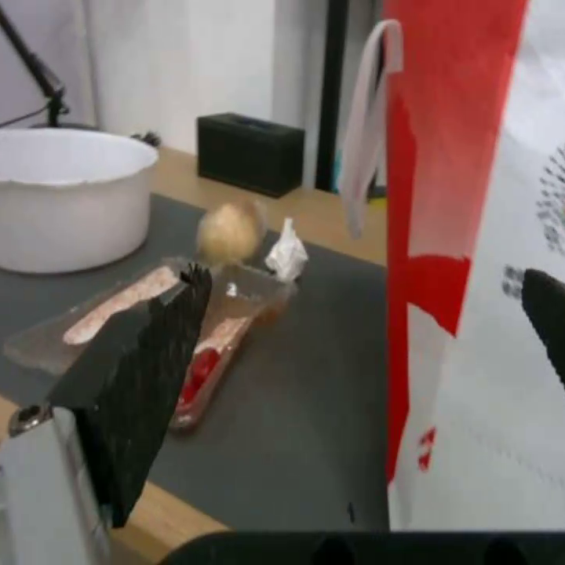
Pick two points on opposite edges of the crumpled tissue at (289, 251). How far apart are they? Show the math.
True size ≈ 5.1 cm
Endpoints: (274, 244), (307, 260)
Size in pixels = √((307 - 274)² + (260 - 244)²) = 37 px
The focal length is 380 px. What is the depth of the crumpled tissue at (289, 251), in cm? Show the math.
Distance from the camera = focal length × true size / size in pixels = 380 × 5.1 / 37 = 52.4 cm
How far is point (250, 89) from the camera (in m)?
0.87
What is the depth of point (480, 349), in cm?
19.8
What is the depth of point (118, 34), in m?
0.94
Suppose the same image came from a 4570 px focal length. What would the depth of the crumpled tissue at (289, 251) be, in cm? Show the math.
Distance from the camera = focal length × true size / size in pixels = 4570 × 5.1 / 37 = 629.9 cm
